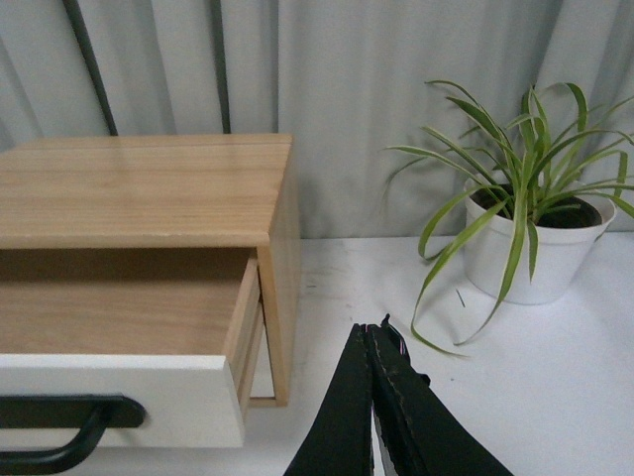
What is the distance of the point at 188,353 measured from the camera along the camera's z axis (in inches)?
11.78

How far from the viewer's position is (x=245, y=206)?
330 mm

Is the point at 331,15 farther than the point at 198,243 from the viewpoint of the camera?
Yes

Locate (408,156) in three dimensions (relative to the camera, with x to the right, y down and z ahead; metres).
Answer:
(0.136, -0.129, 0.586)

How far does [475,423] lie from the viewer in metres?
0.389

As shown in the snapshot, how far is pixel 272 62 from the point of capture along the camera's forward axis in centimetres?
51.5

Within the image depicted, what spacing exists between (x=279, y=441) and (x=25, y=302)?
0.265m

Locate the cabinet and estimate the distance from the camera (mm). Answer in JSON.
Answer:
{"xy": [150, 189], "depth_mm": 365}

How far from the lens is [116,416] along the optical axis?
0.714 ft

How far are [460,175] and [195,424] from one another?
51.4 cm

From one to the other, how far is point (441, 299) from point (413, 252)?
118mm

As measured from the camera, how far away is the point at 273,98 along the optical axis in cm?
54.2

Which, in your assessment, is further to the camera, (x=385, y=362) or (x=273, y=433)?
(x=273, y=433)

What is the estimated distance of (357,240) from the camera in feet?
2.218

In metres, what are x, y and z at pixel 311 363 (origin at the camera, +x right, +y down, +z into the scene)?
(-0.007, 0.139, 0.453)

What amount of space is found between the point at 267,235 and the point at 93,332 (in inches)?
6.68

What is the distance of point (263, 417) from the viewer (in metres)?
0.392

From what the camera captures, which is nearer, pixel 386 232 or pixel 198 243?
pixel 198 243
